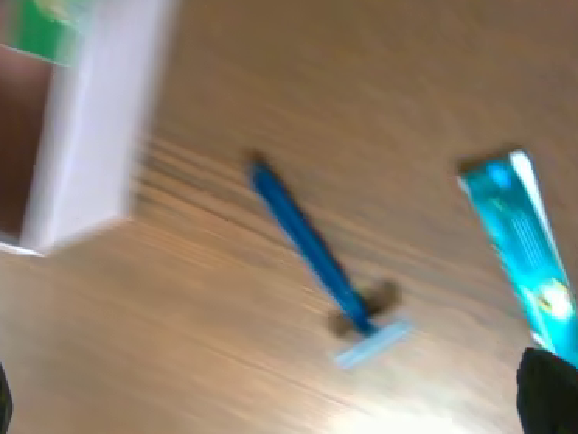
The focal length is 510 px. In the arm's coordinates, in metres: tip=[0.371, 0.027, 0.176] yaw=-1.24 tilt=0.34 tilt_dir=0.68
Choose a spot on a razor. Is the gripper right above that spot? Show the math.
Razor: at (323, 271)
Spot straight below the gripper: (290, 228)
Offset right in the picture ≈ 0.018 m
Offset up in the picture ≈ -0.022 m
Picture right, in the arm's axes = (cos(yaw), sin(yaw)) = (cos(-1.24), sin(-1.24)) = (0.325, -0.946)
Picture up, in the arm's axes = (-sin(yaw), cos(yaw)) = (0.946, 0.325)
Move = offset right × picture right + offset up × picture up = 0.018 × (0.325, -0.946) + (-0.022) × (0.946, 0.325) = (-0.015, -0.024) m
Goal = tip + move = (0.371, 0.027) + (-0.015, -0.024) = (0.356, 0.003) m
Distance to move = √((-0.015)² + (-0.024)²) = 0.028 m
Lined up (within 0.02 m)? 0.028 ≥ 0.02, so no
